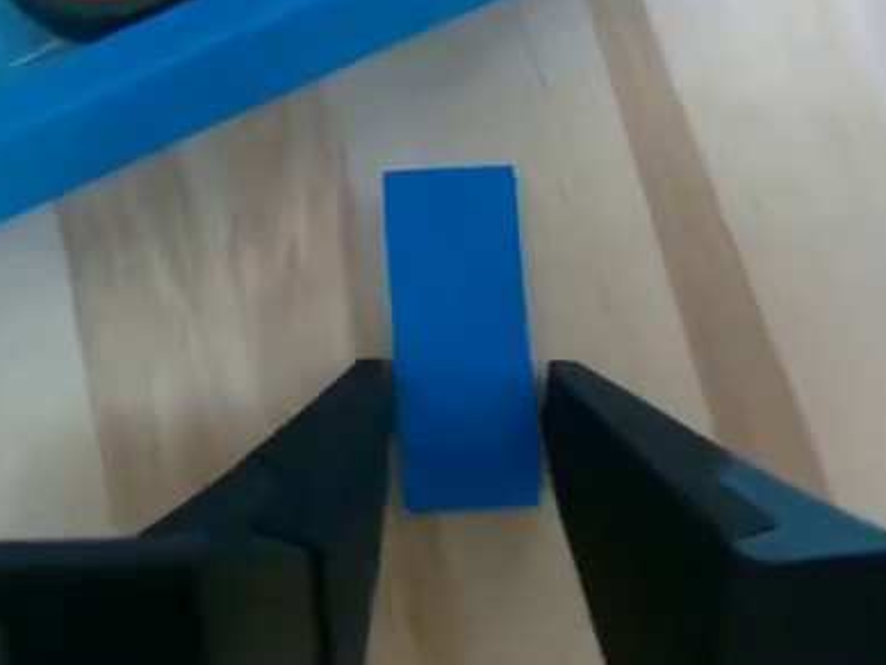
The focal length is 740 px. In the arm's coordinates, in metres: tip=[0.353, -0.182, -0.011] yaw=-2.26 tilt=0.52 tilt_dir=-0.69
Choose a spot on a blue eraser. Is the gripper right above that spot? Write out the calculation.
Blue eraser: at (458, 315)
Going straight down, the gripper lands at: (467, 394)
Gap right in the picture ≈ -0.002 m
Gap up in the picture ≈ 0.010 m
Picture right, in the arm's axes = (cos(yaw), sin(yaw)) = (cos(-2.26), sin(-2.26)) = (-0.636, -0.772)
Picture up, in the arm's axes = (-sin(yaw), cos(yaw)) = (0.772, -0.636)
Move = gap right · picture right + gap up · picture up = -0.002 · (-0.636, -0.772) + 0.010 · (0.772, -0.636) = (0.009, -0.005) m
New position = tip + move = (0.353, -0.182) + (0.009, -0.005) = (0.362, -0.187) m
Length of the move = √(0.009² + (-0.005)²) = 0.010 m
Lined up (within 0.02 m)? 0.010 < 0.02, so yes
